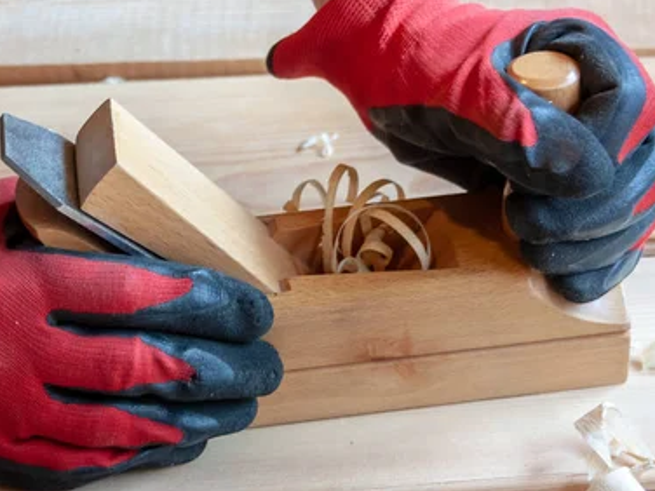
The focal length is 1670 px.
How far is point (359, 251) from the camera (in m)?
0.60
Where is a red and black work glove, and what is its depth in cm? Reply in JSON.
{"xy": [11, 336], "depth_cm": 54.9}
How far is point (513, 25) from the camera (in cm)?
56.5
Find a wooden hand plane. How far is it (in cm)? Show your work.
Location: (319, 310)
Endpoints: (6, 159), (622, 378)
Apparent size = √((622 − 6)² + (378 − 159)²) = 654 px
True size ≈ 22.7 cm
Distance = focal length × true size / apparent size = 1670 × 22.7 / 654 = 58.0 cm
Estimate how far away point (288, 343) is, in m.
0.58
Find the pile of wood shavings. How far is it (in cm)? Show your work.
Location: (363, 225)
Endpoints: (297, 188), (429, 260)
Apparent size = √((429 − 297)² + (260 − 188)²) = 150 px
True size ≈ 5.4 cm
Distance = focal length × true size / apparent size = 1670 × 5.4 / 150 = 60.1 cm
